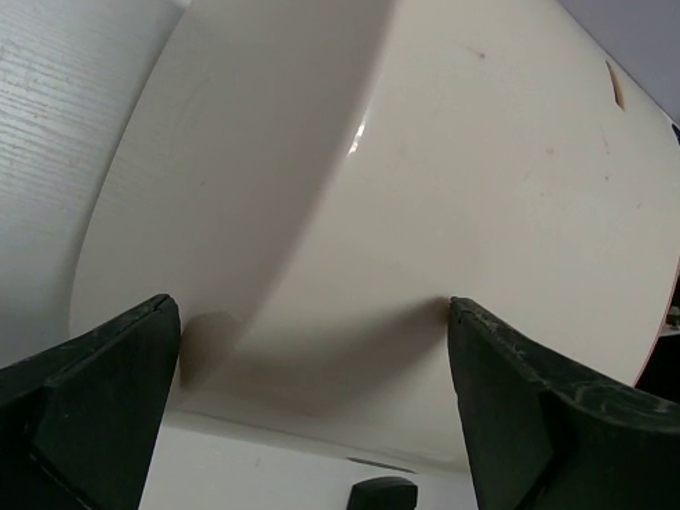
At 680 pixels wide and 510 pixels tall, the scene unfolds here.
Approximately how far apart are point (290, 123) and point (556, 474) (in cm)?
10.3

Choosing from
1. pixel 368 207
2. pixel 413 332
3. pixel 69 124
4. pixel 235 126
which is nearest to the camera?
pixel 368 207

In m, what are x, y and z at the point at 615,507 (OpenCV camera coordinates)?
(0.032, 0.029, 0.063)

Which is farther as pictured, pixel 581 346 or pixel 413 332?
pixel 581 346

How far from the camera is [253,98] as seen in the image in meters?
0.167

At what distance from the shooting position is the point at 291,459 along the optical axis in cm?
42.7

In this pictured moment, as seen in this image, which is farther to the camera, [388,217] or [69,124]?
[69,124]

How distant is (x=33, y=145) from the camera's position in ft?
0.976

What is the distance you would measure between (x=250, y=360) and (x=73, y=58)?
25.5 cm

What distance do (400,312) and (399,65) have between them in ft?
0.205

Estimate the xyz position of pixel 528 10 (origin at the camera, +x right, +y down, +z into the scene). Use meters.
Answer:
(0.056, -0.073, 0.160)

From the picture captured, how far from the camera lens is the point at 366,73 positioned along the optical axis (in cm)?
12.5

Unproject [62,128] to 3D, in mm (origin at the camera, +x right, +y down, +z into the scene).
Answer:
(-159, -73, 305)

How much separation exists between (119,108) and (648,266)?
0.291 m

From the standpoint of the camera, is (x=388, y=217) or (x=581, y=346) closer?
(x=388, y=217)

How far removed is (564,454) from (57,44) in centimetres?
32.9

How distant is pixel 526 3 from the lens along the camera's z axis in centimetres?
16.1

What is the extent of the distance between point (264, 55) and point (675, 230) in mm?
170

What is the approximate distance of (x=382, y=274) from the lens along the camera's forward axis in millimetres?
137

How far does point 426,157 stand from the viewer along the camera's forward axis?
0.439ft

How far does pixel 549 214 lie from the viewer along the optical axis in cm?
16.4

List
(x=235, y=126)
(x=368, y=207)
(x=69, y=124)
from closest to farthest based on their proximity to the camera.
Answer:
(x=368, y=207) < (x=235, y=126) < (x=69, y=124)

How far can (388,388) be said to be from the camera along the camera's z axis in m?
0.156
